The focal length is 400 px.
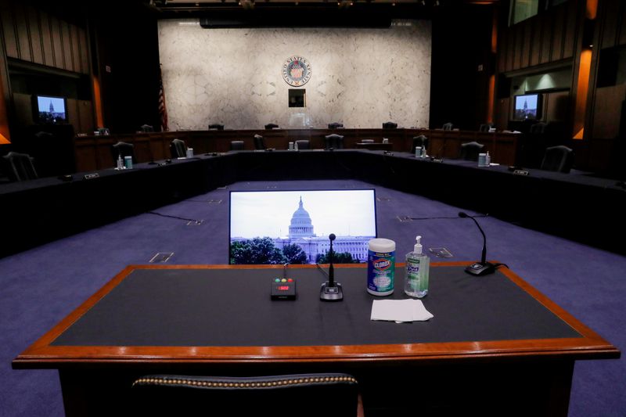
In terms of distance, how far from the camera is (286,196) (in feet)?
5.53

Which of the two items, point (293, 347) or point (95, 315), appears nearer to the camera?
point (293, 347)

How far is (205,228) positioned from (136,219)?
107 centimetres

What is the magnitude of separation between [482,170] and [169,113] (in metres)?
9.99

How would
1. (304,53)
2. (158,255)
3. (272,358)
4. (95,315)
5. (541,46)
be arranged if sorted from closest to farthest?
(272,358)
(95,315)
(158,255)
(541,46)
(304,53)

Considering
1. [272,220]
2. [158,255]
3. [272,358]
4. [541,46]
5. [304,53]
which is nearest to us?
[272,358]

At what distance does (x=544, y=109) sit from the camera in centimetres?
944

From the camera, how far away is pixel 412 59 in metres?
12.0

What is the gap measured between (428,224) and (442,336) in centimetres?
382

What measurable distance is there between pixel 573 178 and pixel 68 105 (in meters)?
10.4

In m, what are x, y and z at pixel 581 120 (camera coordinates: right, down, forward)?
(5.81, -1.89, 8.58)

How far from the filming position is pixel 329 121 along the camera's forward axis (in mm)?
12086

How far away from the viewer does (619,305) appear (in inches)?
106

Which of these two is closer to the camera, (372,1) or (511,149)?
(511,149)

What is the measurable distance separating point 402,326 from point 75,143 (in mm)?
7902

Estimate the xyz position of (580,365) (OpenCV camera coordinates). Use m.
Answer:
(1.37, 0.81, 2.04)

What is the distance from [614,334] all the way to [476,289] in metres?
1.54

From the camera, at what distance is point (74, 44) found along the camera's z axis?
998cm

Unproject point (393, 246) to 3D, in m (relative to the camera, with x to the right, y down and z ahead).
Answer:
(0.27, 0.13, 1.32)

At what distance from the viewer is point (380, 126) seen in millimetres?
12250

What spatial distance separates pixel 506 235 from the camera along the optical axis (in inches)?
169

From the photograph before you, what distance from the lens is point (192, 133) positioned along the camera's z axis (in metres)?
10.3

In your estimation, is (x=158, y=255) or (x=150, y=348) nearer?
(x=150, y=348)
